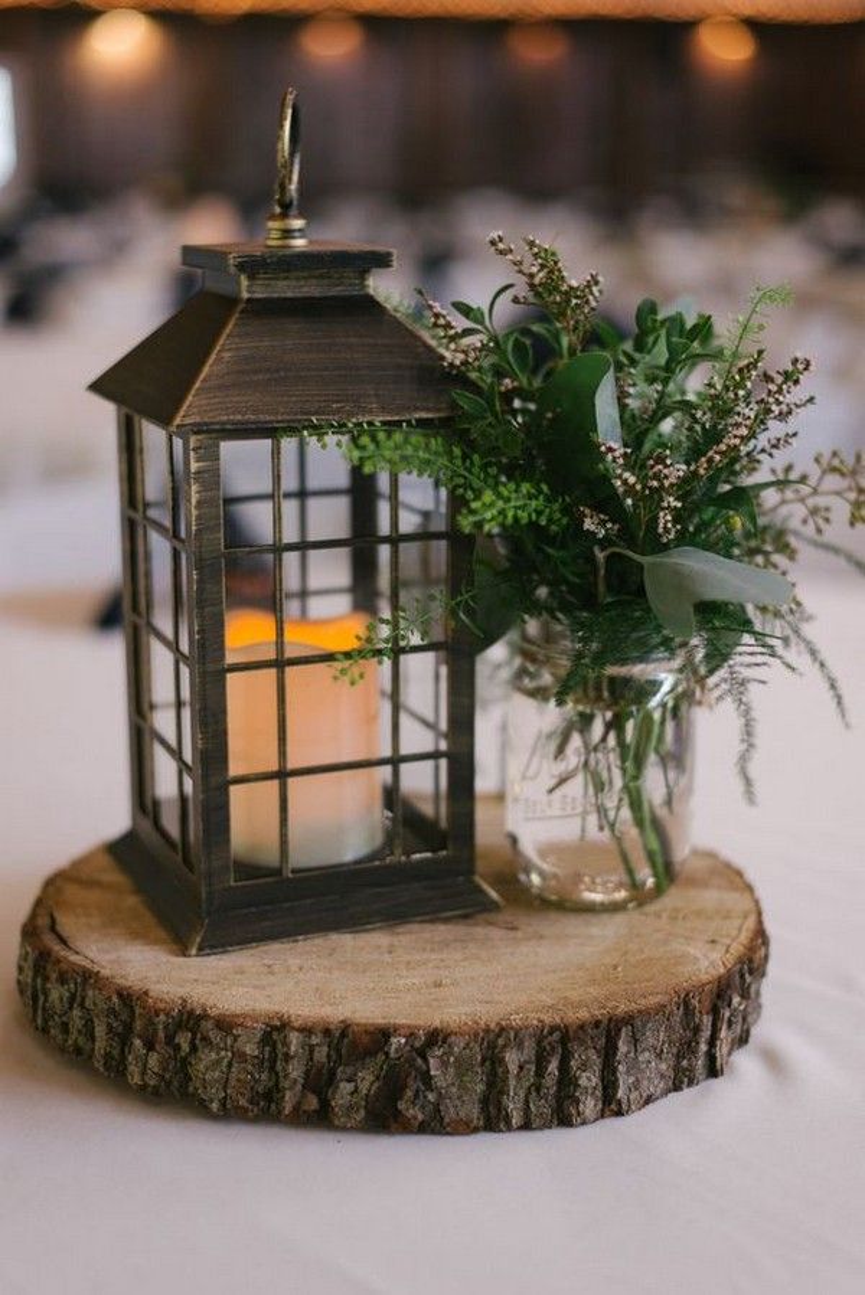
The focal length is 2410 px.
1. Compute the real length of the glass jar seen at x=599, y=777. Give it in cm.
12.1 cm
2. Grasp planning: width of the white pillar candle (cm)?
6.1 cm
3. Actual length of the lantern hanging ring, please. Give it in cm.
6.3 cm
